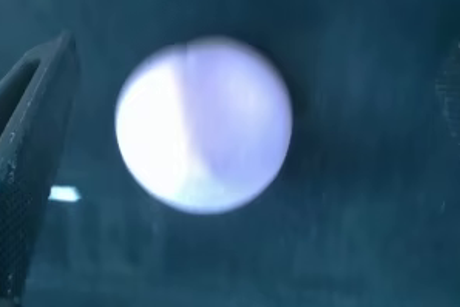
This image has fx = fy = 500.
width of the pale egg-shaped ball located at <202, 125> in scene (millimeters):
67
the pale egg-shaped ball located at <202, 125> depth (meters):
0.18
